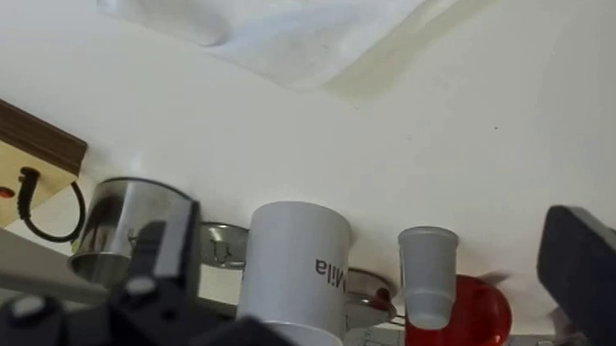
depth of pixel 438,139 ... 41.3 cm
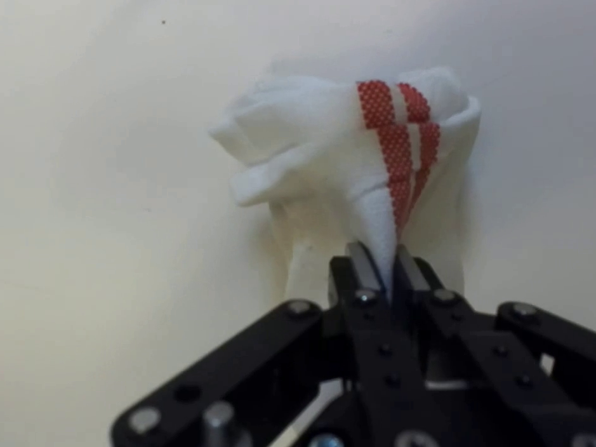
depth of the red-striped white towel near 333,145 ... 16.1 cm
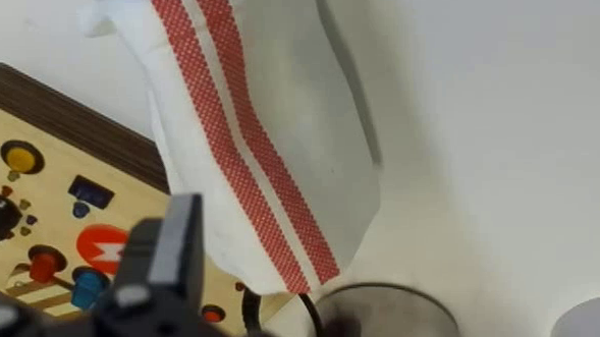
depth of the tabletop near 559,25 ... 32.2 cm
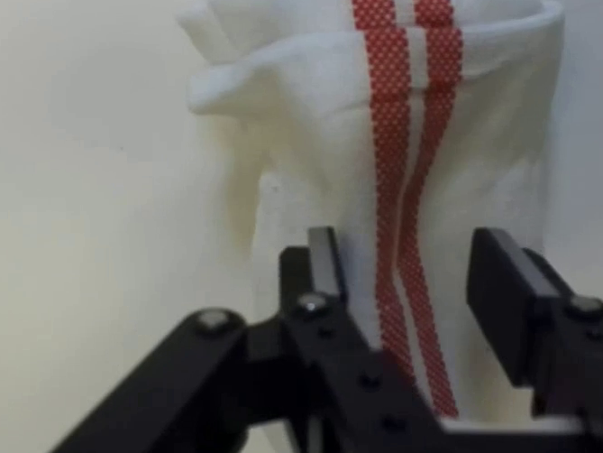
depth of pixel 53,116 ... 25.7 cm
